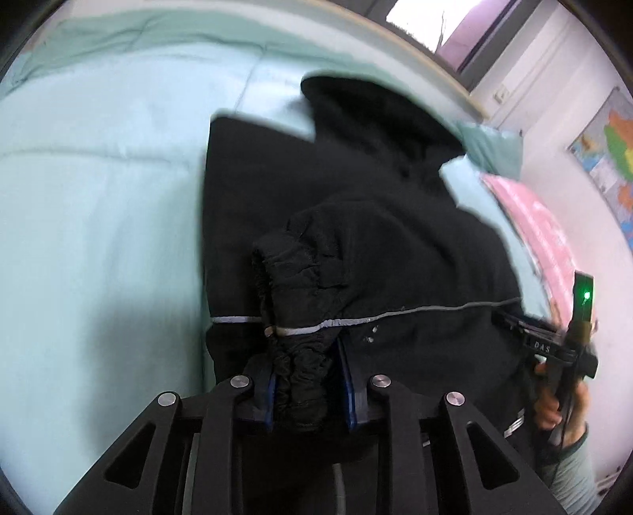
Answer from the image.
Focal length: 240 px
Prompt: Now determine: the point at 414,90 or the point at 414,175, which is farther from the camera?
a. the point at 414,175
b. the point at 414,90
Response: b. the point at 414,90

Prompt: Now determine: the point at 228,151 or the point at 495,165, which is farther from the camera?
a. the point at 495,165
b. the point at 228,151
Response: a. the point at 495,165

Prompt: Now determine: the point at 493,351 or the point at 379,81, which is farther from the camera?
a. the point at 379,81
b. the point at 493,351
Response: a. the point at 379,81

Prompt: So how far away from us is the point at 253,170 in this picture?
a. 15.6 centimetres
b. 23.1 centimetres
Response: a. 15.6 centimetres

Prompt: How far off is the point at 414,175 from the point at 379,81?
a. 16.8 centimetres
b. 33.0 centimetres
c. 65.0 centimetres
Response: a. 16.8 centimetres

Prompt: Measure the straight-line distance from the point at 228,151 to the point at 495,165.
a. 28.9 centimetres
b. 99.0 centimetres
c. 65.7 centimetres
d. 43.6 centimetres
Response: b. 99.0 centimetres

